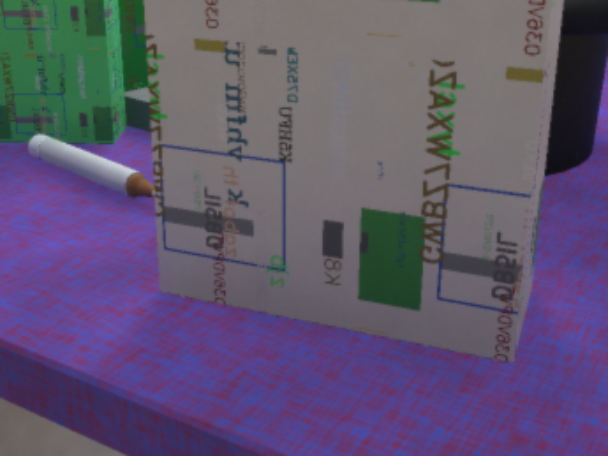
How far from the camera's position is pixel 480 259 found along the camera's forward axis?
310 millimetres

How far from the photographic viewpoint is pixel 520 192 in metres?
0.294

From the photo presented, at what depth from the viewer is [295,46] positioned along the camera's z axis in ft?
0.999

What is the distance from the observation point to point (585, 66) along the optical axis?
500 mm

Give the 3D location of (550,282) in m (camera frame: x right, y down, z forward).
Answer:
(0.117, 0.025, 0.385)

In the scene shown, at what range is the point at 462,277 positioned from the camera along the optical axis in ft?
1.036

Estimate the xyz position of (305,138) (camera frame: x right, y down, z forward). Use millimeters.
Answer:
(1, -36, 318)

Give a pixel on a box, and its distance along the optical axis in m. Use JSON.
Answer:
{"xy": [355, 62], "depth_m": 0.298}

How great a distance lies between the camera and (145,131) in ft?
1.964

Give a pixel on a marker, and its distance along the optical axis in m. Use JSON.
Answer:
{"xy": [90, 166], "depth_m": 0.492}

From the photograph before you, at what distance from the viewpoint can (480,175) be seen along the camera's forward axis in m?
0.297

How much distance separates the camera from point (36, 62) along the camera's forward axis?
546 mm
